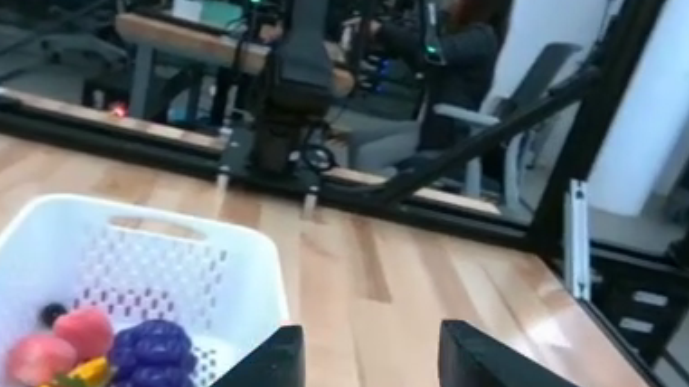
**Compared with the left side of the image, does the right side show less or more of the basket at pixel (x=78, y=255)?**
less

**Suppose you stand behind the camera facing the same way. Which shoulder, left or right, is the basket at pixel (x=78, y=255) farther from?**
right

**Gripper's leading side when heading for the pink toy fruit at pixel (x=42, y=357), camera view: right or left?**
left

